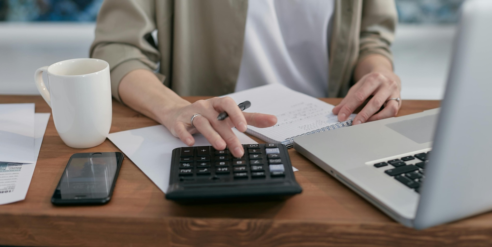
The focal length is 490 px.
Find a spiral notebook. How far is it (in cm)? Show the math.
Position in the image: (289, 113)
Endpoints: (224, 96), (349, 125)
Span in pixels = √((349 - 224)² + (125 - 96)²) = 128 px
Actual span ≈ 20.2 cm
Distance from the camera = focal length · actual span / span in pixels = 490 · 20.2 / 128 = 77.3 cm
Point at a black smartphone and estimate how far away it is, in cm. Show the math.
Position in the image: (88, 179)
Endpoints: (52, 203), (123, 155)
Span in pixels = √((123 - 52)² + (203 - 155)²) = 86 px
Actual span ≈ 9.7 cm
Distance from the camera = focal length · actual span / span in pixels = 490 · 9.7 / 86 = 55.3 cm
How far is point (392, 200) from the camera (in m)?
0.486
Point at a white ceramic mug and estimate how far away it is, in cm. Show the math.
Position in the image: (78, 99)
Endpoints: (67, 60), (91, 147)
Span in pixels = √((91 - 67)² + (147 - 60)²) = 90 px
Actual span ≈ 11.3 cm
Distance from the camera = focal length · actual span / span in pixels = 490 · 11.3 / 90 = 61.5 cm
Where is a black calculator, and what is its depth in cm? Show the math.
Position in the image: (231, 174)
Endpoints: (171, 176), (292, 173)
Span in pixels = √((292 - 171)² + (176 - 173)²) = 121 px
Actual span ≈ 13.1 cm
Distance from the camera = focal length · actual span / span in pixels = 490 · 13.1 / 121 = 53.0 cm
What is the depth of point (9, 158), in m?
0.592
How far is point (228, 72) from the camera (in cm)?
105.8
